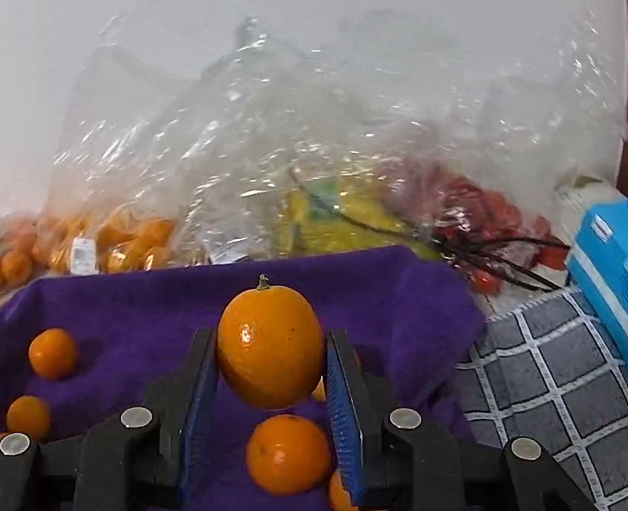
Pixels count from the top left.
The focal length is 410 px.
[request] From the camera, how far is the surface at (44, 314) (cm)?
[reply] 30.4 cm.
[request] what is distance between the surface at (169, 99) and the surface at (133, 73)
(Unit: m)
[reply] 0.052 m or so.
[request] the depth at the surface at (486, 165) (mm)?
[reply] Around 328 mm.
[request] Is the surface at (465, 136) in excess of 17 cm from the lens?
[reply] Yes
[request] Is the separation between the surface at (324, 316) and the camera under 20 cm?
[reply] No
